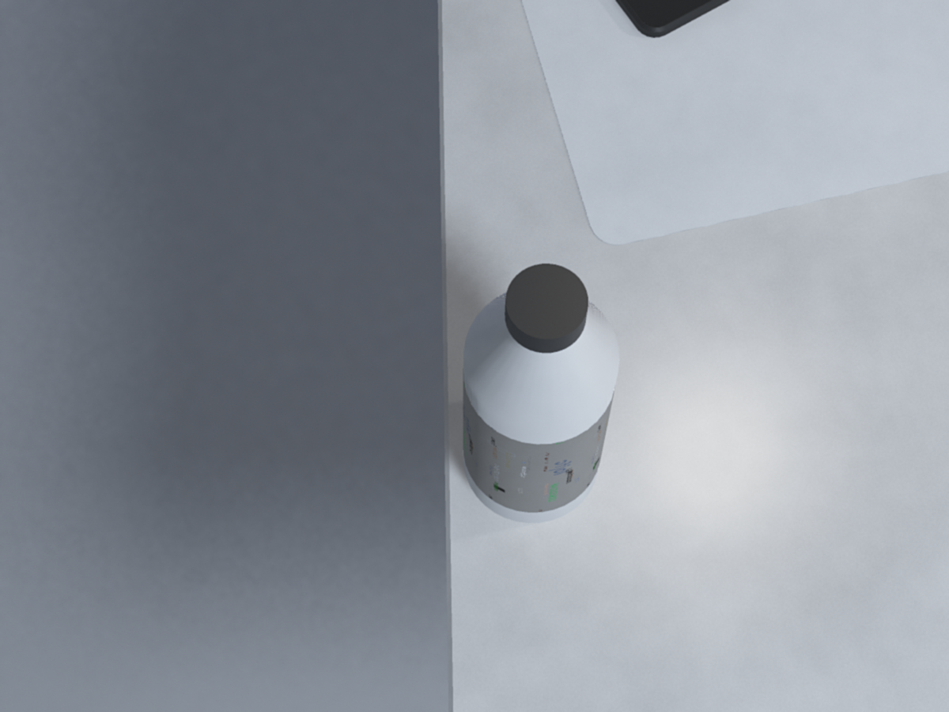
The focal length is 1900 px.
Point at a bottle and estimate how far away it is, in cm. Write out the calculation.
Position in the image: (537, 395)
Edges: (464, 392), (613, 393)
Span in the image = √((613 - 464)² + (393 - 392)²) = 149 px
Physical span ≈ 5.8 cm
Depth = focal length · physical span / span in the image = 1900 · 5.8 / 149 = 74.0 cm
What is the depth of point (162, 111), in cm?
183.1
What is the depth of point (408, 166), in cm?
180.9
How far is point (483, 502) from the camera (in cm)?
83.1
